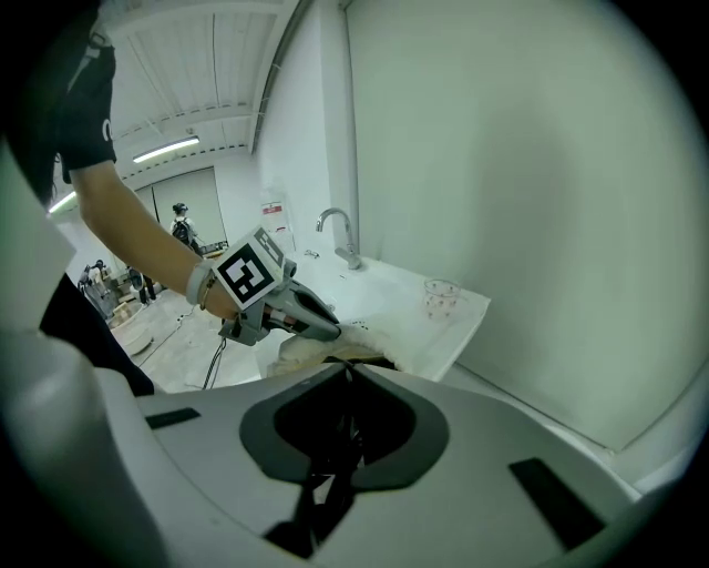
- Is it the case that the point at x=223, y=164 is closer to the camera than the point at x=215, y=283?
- Nope
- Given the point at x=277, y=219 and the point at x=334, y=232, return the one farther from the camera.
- The point at x=277, y=219
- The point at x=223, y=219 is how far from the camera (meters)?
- 3.54 m
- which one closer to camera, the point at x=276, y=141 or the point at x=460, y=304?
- The point at x=460, y=304
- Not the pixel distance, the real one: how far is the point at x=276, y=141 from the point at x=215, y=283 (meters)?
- 2.11 m
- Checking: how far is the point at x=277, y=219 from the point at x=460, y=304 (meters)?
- 1.81 m
